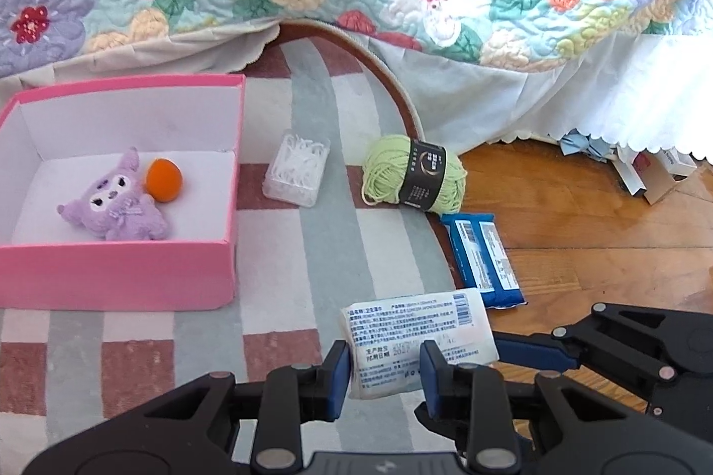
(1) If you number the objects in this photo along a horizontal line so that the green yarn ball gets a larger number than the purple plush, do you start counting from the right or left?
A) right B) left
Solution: B
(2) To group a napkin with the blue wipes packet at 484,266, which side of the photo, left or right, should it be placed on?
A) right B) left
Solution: A
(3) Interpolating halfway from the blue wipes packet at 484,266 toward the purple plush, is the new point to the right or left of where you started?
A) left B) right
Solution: A
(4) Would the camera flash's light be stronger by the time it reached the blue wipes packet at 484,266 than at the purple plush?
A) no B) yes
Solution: A
